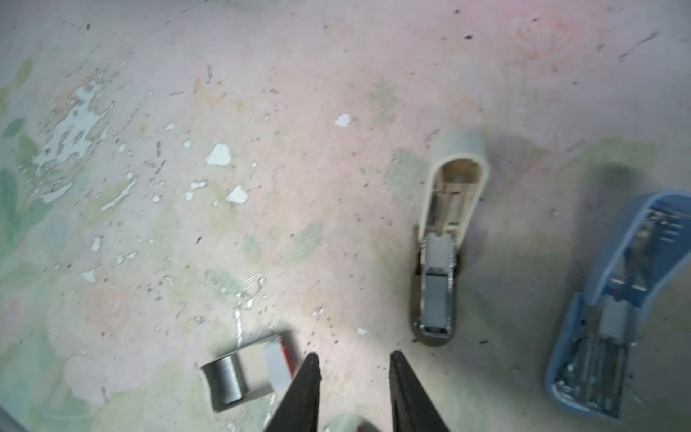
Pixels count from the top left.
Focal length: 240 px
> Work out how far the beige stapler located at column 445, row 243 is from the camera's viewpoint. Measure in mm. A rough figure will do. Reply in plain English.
The beige stapler located at column 445, row 243 has a depth from the camera of 135mm.
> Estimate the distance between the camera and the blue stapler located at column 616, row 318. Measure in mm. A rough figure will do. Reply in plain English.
The blue stapler located at column 616, row 318 is at a depth of 124mm.
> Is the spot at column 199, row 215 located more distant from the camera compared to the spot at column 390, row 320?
yes
